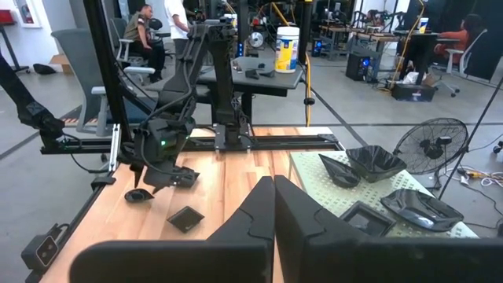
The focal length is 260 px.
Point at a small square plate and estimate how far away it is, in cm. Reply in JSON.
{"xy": [186, 218], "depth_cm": 57.9}
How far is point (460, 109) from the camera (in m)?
3.480
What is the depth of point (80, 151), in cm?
82.1
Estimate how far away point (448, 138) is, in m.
1.796
